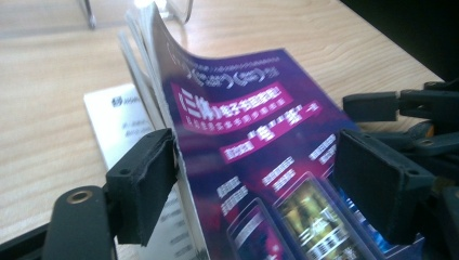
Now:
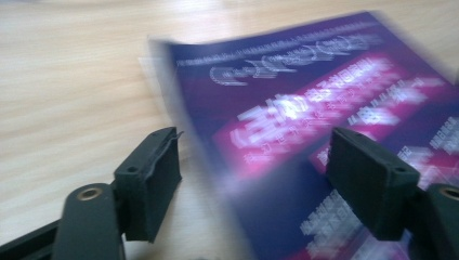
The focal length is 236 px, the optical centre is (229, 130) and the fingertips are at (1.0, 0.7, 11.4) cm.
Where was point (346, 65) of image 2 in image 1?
[257, 92]
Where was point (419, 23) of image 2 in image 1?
[314, 60]
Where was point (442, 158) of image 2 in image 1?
[316, 167]
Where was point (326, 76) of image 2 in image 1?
[238, 99]
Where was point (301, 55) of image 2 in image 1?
[221, 81]
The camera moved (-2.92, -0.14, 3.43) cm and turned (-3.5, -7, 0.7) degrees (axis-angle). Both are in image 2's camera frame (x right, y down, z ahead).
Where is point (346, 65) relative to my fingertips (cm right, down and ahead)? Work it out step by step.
Same point in image 1: (257, 92)
Lens distortion: small
Without the rotation = (257, 92) rotated by (3.5, 7, -0.7) degrees = (287, 75)
Disparity in x = 287 - 346 = -59 px
Pixels from centre = 287 - 229 = 58 px
Depth = (focal length * move right - pixels from centre * move ahead) / disparity = (236 * (-2.92) - 58 * 3.43) / (-59) = (-689.12 - 198.94) / (-59) = -888.06 / (-59) = 15.1 cm
Right of the camera = (x - centre x) * depth / focal length = (346 - 229) * 15.1 / 236 = 7.5 cm
Down from the camera = (y - centre y) * depth / focal length = (65 - 130) * 15.1 / 236 = -4.2 cm
Offset = (right, down, depth) - fingertips = (7.5, -4.2, 15.1) - (1.0, 0.7, 11.4) = (6.5, -4.9, 3.7) cm
Would closing now pinch that exact spot? no
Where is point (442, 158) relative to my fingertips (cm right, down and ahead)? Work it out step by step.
Same point in image 1: (316, 167)
Lens distortion: small
Without the rotation = (316, 167) rotated by (3.5, 7, -0.7) degrees = (350, 153)
Disparity in x = 350 - 442 = -92 px
Pixels from centre = 350 - 229 = 121 px
Depth = (focal length * move right - pixels from centre * move ahead) / disparity = (236 * (-2.92) - 121 * 3.43) / (-92) = (-689.12 - 415.03) / (-92) = -1104.15 / (-92) = 12.0 cm
Right of the camera = (x - centre x) * depth / focal length = (442 - 229) * 12.0 / 236 = 10.8 cm
Down from the camera = (y - centre y) * depth / focal length = (158 - 130) * 12.0 / 236 = 1.4 cm
Offset = (right, down, depth) - fingertips = (10.8, 1.4, 12.0) - (1.0, 0.7, 11.4) = (9.8, 0.7, 0.6) cm
Would closing now pinch that exact spot? no
